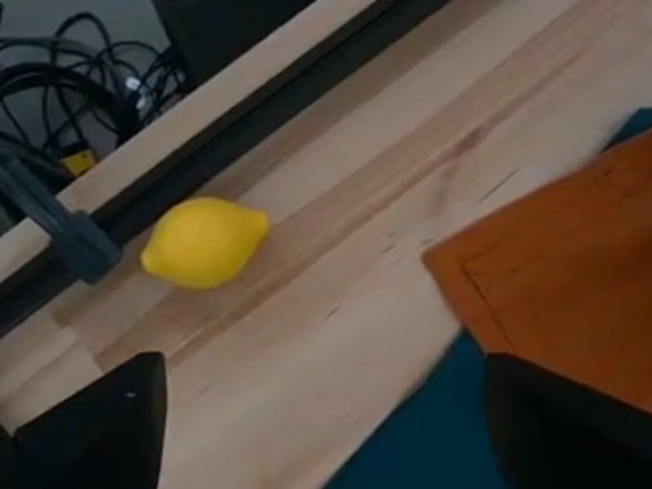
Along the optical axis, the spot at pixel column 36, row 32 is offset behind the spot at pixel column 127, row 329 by 0.813 m.
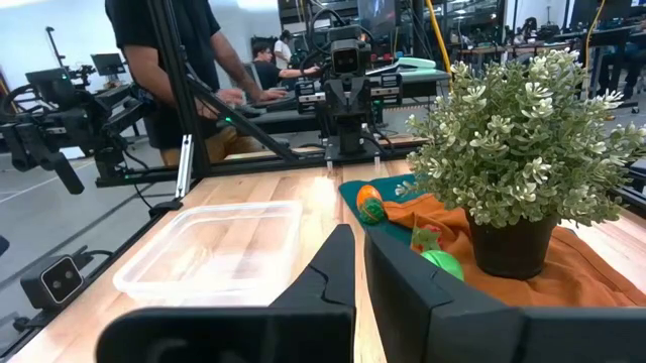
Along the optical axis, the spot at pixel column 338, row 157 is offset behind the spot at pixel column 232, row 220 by 0.298 m.
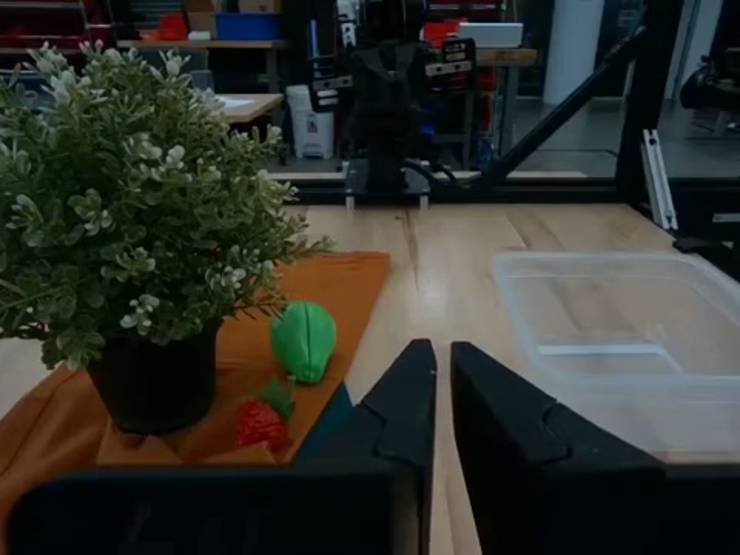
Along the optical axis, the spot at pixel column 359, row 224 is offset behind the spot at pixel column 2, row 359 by 0.259 m.
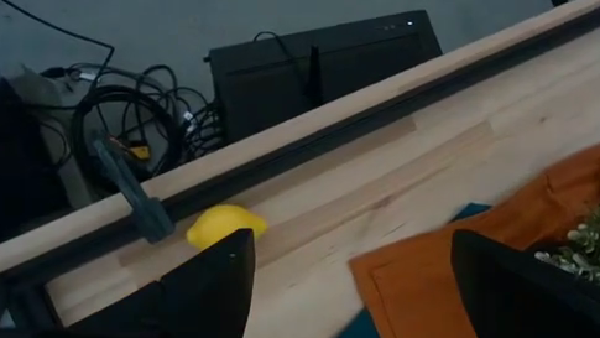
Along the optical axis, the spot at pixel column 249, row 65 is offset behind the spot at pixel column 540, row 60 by 0.324 m.
